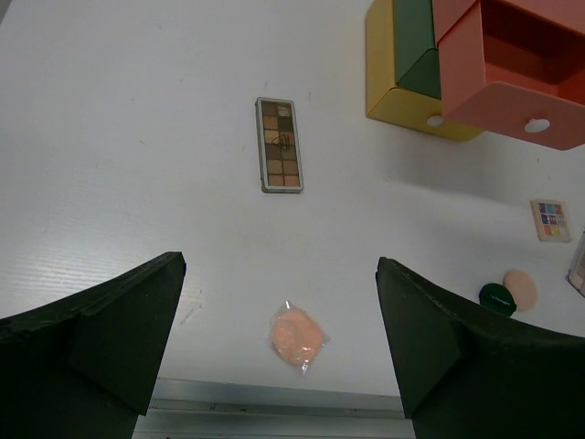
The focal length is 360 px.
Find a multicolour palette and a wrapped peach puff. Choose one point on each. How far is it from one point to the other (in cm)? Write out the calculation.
Multicolour palette: pixel (550, 220), depth ≈ 59.4 cm
Wrapped peach puff: pixel (298, 337), depth ≈ 39.7 cm
Gap in the image plane ≈ 44.5 cm
Depth gap = 59.4 − 39.7 = 19.7 cm
Total distance = √(gap in the image plane² + depth gap²) = √(44.5² + 19.7²) = 48.7 cm
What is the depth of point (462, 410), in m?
0.07
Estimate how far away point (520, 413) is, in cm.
5.9
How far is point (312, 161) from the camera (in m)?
0.48
